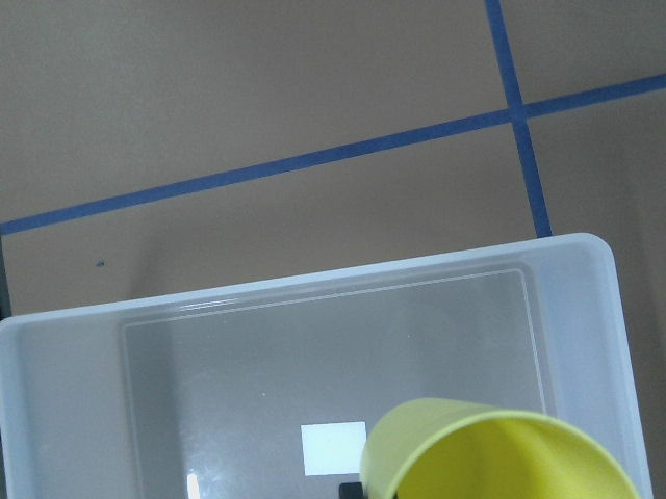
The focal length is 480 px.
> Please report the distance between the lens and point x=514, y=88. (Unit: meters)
The camera is 0.337 meters from point x=514, y=88.
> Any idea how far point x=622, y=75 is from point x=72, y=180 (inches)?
16.1 inches
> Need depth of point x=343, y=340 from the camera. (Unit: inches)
13.5 inches.
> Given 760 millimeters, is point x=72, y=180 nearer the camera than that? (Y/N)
Y
